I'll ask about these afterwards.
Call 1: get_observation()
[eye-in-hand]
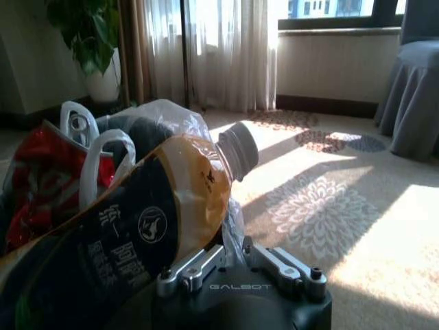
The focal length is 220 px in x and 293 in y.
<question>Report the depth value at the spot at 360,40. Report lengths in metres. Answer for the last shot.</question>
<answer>About 1.60 m.</answer>
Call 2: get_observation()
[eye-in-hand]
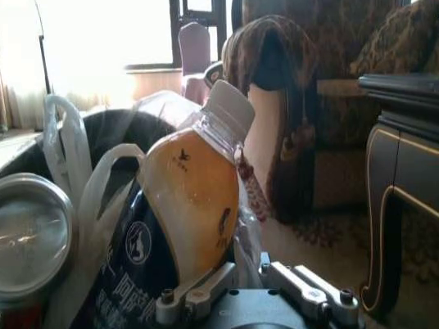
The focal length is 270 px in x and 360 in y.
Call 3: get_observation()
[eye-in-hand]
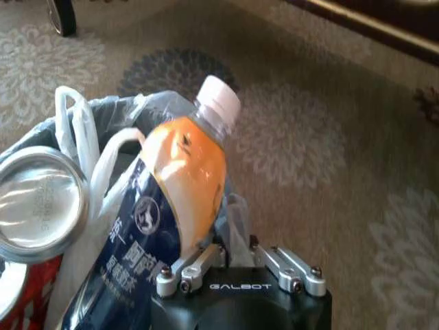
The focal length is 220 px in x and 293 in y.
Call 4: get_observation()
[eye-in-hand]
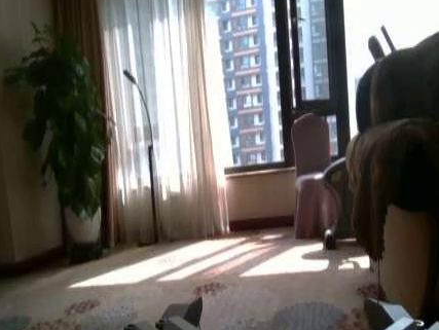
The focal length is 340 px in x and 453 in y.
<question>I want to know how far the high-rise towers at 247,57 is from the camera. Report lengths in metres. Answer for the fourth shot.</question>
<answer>Looks like 3.80 m.</answer>
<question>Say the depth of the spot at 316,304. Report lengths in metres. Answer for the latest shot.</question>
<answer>1.64 m.</answer>
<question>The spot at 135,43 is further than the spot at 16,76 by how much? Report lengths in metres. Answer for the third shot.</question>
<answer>I'd say 0.14 m.</answer>
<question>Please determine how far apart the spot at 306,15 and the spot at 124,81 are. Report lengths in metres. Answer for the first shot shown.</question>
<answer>Roughly 1.59 m in a straight line.</answer>
